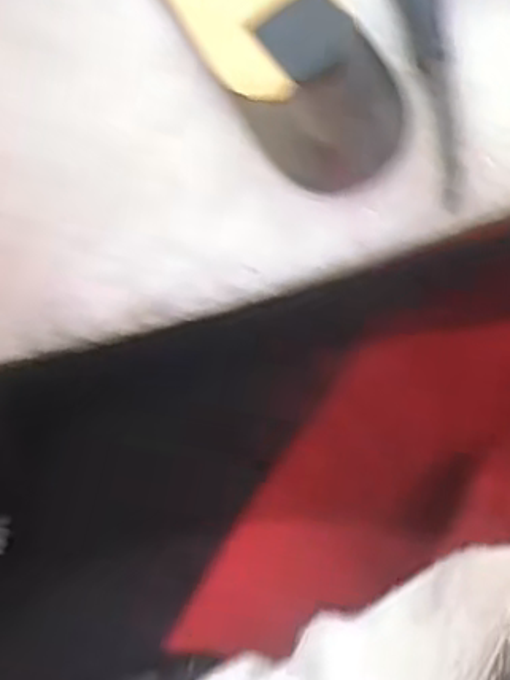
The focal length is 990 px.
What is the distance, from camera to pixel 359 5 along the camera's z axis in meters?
0.294

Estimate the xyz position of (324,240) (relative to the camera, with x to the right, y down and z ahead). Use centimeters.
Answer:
(2.1, -3.0, 29.2)

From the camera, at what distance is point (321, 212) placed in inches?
11.51

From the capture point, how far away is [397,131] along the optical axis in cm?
28.8

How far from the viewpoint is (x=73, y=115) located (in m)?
0.300

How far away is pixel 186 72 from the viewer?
0.295 meters

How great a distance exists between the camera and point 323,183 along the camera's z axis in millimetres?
290

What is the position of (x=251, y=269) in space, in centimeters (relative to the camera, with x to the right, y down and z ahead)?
(-0.1, -2.1, 29.4)

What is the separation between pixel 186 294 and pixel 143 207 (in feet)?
0.095

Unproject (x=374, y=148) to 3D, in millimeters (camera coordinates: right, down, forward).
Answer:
(35, -56, 286)

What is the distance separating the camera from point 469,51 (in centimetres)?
28.3

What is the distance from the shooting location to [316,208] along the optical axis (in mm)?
292

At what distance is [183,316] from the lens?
0.298m
